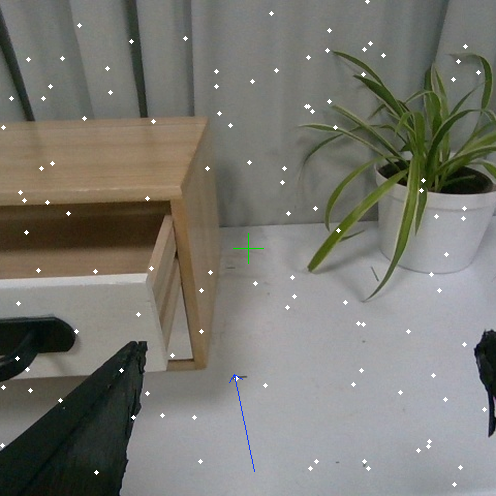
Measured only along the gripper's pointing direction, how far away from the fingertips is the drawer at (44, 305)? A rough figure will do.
13 centimeters
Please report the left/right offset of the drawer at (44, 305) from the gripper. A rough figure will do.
Left by 14 centimeters
